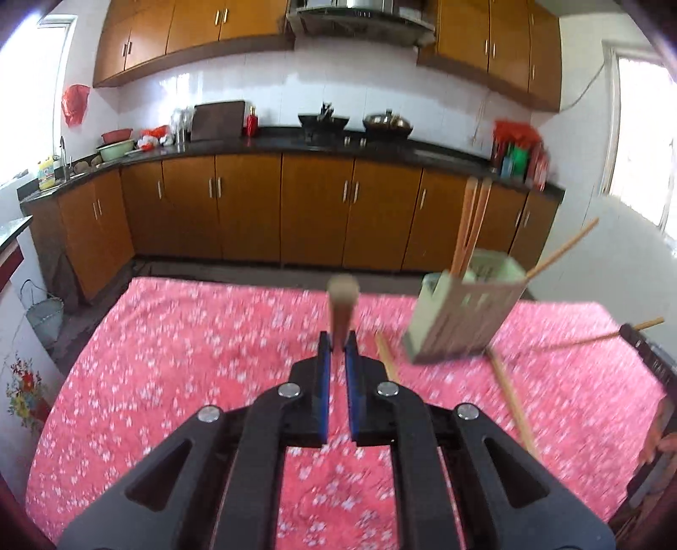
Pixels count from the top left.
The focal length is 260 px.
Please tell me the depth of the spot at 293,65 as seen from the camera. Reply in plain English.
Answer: The spot at 293,65 lies at roughly 54.0 in from the camera.
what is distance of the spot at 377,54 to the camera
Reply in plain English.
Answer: The image puts the spot at 377,54 at a depth of 52.5 in.
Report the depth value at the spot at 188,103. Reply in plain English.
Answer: The spot at 188,103 lies at roughly 57.0 in from the camera.
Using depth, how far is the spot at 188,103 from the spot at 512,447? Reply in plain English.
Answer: From the spot at 188,103 to the spot at 512,447 it is 91.0 in.
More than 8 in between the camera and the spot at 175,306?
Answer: Yes.
